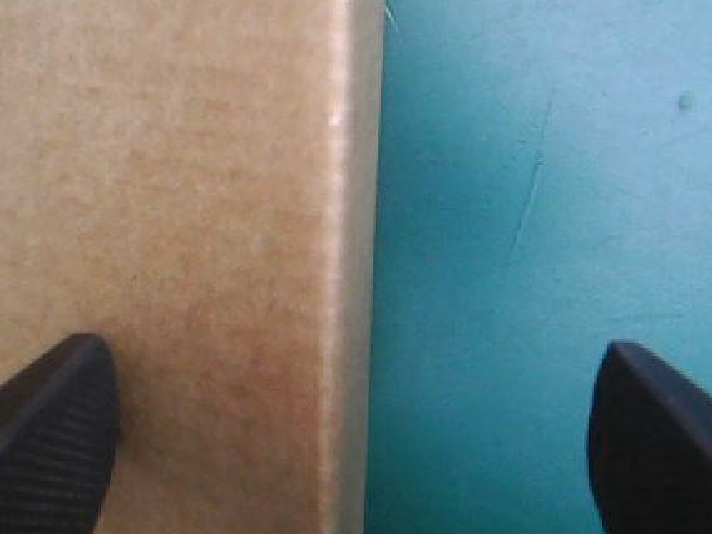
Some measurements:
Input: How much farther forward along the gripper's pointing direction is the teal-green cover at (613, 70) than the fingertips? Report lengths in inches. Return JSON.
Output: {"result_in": 3.7}
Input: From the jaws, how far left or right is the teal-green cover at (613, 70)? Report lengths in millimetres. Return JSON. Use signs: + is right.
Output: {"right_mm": 64}
